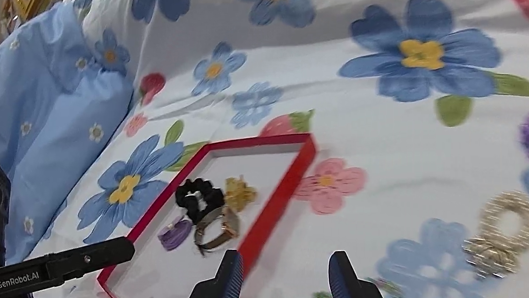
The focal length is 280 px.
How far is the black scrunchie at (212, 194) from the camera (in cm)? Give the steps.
Actual span ≈ 4.9 cm
Edge pixels: (185, 209), (212, 185)
Span in pixels = √((212 − 185)² + (209 − 185)²) = 36 px
Depth = focal length × actual span ÷ span in pixels = 280 × 4.9 ÷ 36 = 38.1 cm
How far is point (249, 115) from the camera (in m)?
0.500
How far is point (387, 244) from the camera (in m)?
0.227
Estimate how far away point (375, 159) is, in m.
0.300
